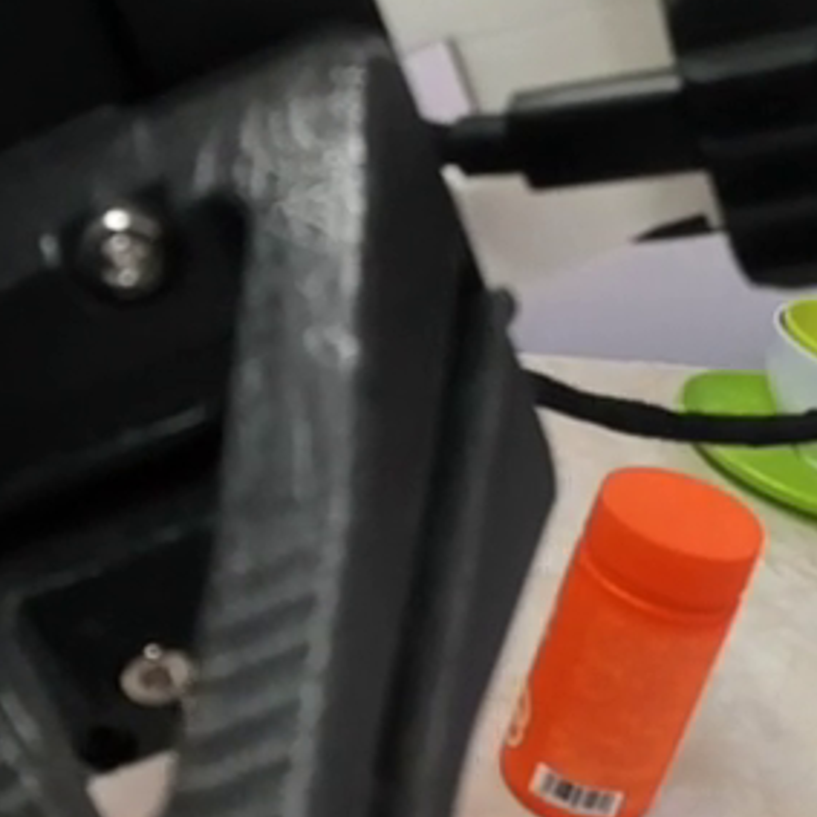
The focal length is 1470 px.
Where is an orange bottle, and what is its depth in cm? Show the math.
Position in the image: (668, 552)
Edge pixels: (550, 621), (705, 684)
Apparent size = sqrt((705 - 550)^2 + (684 - 621)^2) = 167 px
True size: about 5.0 cm
Depth = focal length * true size / apparent size = 1470 * 5.0 / 167 = 44.0 cm
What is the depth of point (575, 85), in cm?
13.8
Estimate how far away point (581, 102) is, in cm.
13.5
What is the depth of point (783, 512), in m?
0.68
